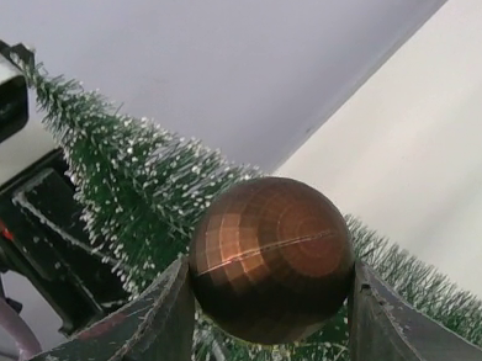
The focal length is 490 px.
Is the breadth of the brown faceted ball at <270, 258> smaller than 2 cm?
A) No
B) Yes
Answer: A)
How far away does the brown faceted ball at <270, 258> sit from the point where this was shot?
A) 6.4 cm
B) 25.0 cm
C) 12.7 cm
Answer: C)
